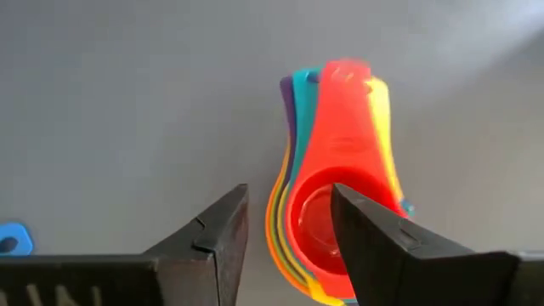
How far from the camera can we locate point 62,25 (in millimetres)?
233

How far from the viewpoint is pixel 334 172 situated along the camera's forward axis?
0.518 ft

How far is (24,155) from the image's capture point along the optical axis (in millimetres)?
204

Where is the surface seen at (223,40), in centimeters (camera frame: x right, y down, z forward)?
(-4.2, -10.1, 24.5)

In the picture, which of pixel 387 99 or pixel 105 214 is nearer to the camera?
pixel 387 99

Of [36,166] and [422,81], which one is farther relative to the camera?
[422,81]

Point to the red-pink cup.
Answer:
[327,213]

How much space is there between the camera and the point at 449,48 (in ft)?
0.88

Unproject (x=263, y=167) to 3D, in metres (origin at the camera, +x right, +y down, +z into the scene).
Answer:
(-0.005, 0.010, 0.219)

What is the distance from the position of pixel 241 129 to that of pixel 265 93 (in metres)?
0.04

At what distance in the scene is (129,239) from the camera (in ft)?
0.64

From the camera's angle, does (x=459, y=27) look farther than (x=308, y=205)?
Yes

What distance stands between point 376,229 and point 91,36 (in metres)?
0.27

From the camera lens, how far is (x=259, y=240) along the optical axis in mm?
205

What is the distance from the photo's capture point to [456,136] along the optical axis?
9.60 inches

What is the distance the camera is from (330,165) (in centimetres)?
15.5

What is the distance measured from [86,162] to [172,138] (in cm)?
6.5

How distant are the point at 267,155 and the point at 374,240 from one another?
6.00 inches
